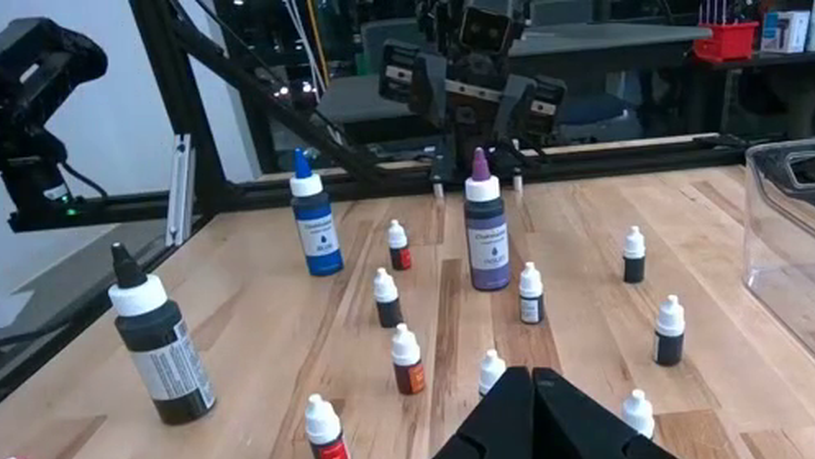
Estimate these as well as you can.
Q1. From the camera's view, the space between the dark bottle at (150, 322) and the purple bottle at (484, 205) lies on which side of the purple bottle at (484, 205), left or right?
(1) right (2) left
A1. 2

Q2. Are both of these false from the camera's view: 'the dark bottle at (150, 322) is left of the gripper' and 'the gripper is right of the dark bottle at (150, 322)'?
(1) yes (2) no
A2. 2

